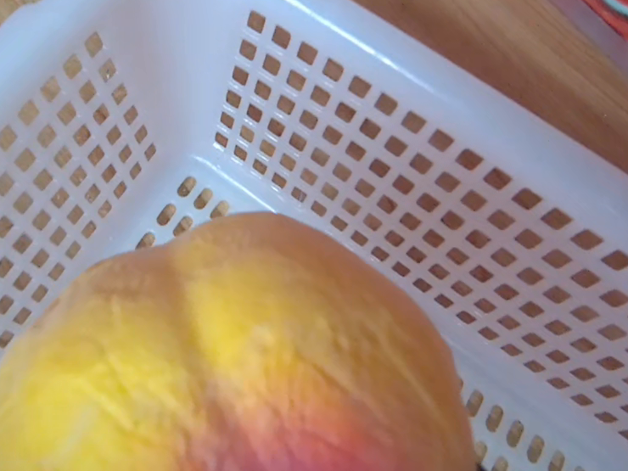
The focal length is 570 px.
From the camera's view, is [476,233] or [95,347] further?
[476,233]

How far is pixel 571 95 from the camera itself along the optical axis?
1.047 ft

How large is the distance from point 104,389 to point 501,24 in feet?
1.02

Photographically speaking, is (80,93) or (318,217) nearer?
(80,93)

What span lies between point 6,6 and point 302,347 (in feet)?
0.93

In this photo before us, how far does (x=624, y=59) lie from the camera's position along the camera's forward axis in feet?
1.09

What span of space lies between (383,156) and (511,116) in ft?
0.15

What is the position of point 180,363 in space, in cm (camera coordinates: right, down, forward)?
(-1.7, 1.5, 7.2)

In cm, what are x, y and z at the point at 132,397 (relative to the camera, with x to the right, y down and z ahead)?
(-2.2, 1.8, 6.8)

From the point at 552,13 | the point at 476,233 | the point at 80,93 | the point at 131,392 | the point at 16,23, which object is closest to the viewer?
the point at 131,392

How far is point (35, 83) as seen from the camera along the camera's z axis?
0.531ft

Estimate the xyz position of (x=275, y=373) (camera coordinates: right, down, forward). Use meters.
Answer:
(-0.005, 0.016, 0.074)

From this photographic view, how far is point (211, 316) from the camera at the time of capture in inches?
3.00

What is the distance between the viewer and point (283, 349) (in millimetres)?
75

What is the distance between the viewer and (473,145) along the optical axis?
189 mm

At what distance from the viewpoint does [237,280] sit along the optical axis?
0.262ft

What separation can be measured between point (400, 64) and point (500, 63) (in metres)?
0.16

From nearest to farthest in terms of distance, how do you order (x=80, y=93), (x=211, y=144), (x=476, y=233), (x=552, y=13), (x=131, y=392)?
1. (x=131, y=392)
2. (x=80, y=93)
3. (x=476, y=233)
4. (x=211, y=144)
5. (x=552, y=13)

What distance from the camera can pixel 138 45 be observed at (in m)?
0.19

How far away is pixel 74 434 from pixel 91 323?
13 millimetres

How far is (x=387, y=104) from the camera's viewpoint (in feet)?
0.65

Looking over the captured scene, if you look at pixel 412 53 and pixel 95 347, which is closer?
pixel 95 347

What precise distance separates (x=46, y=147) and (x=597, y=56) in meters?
0.29
